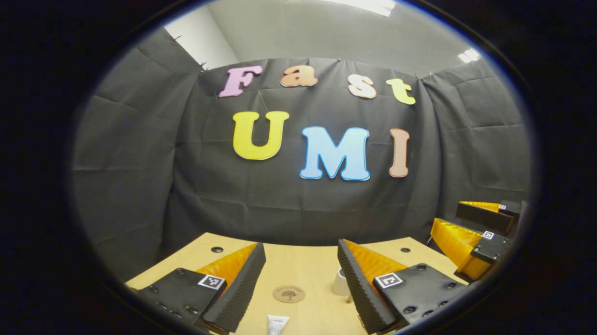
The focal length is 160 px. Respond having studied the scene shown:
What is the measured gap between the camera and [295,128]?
951 millimetres

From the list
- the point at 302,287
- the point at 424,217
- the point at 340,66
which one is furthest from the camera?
the point at 340,66

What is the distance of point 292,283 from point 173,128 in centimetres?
136.8

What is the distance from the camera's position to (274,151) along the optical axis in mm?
936

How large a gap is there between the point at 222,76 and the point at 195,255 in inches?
57.87

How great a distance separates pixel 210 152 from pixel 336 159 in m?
0.830

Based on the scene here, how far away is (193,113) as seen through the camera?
37.98 inches

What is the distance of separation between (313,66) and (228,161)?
3.490ft

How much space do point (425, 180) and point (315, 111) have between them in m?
0.966

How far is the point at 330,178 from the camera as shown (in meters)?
0.905

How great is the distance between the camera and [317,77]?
99.3 cm

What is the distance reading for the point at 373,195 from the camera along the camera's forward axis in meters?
0.869

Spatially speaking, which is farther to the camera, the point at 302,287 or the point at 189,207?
the point at 189,207

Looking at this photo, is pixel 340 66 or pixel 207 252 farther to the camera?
pixel 340 66

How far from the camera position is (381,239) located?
32.98 inches

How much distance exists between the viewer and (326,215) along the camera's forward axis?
0.885 m

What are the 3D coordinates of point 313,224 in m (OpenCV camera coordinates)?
(0.091, 0.393, 0.883)

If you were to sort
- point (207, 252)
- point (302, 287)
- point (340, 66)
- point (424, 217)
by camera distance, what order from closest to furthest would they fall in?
point (302, 287) < point (207, 252) < point (424, 217) < point (340, 66)

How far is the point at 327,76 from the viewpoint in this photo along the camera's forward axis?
99.0 centimetres

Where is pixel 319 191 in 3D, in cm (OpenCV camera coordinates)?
(12.6, 16.1, 90.2)

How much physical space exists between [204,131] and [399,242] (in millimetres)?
1541

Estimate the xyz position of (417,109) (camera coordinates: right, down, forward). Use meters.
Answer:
(0.918, -0.527, 0.848)

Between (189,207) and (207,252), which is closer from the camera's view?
(207,252)
